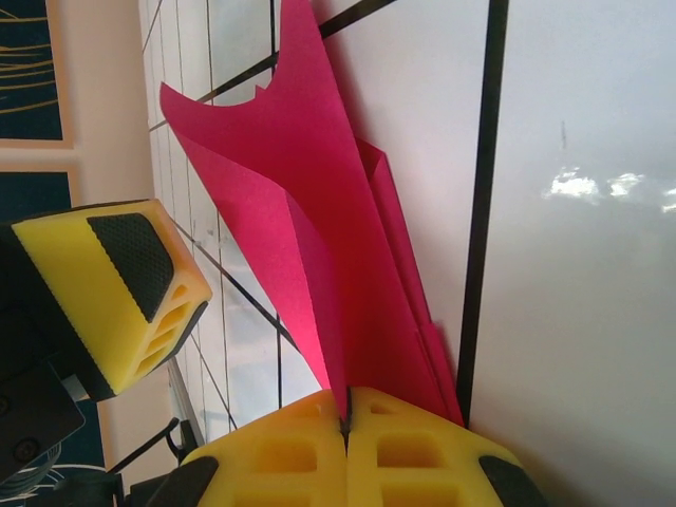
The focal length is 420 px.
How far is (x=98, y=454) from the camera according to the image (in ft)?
2.19

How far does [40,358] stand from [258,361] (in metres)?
0.09

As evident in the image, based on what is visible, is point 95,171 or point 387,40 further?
point 95,171

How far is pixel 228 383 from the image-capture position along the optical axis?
0.27 m

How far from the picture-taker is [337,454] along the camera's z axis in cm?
6.4

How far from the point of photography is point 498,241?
6.8 centimetres

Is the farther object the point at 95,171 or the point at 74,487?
the point at 95,171

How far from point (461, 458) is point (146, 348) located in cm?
8.9

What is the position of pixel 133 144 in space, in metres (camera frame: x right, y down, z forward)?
(-0.296, -0.165, 0.602)

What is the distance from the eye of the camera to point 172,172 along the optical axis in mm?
403

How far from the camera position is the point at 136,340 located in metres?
0.11

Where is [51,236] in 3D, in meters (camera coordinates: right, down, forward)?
(-0.075, -0.006, 0.108)

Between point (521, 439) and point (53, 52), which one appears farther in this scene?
point (53, 52)

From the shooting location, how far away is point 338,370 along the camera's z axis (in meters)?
0.08

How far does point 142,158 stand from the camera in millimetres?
609

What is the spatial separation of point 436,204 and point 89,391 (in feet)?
0.40

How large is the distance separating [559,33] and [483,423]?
63 mm

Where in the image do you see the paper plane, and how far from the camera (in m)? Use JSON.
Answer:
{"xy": [318, 243], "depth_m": 0.100}
